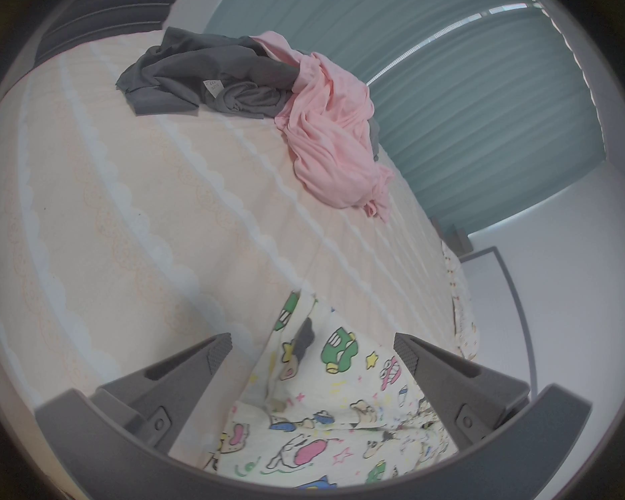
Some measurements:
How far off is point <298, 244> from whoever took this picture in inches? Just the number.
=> 7.5
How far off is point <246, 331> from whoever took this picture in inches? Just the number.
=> 4.7
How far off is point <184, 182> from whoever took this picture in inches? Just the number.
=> 4.9
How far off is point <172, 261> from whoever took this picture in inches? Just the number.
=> 3.9
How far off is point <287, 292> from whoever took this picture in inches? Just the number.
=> 6.3
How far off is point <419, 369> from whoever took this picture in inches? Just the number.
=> 2.5
